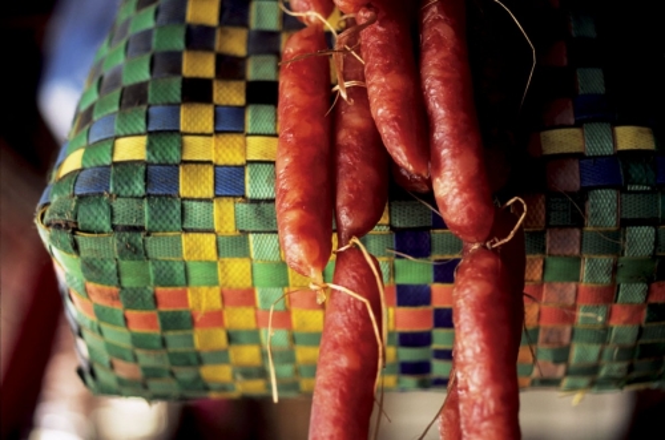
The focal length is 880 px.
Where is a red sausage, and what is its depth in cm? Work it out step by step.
Pixel: (305, 157)
Opposite edges: (305, 29), (305, 274)
Apparent size = 274 - 29 = 245 px
True size ≈ 14.0 cm
Depth = focal length * true size / apparent size = 880 * 14.0 / 245 = 50.3 cm
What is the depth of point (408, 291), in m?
0.576
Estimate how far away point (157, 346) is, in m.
0.603
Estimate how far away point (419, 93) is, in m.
0.497
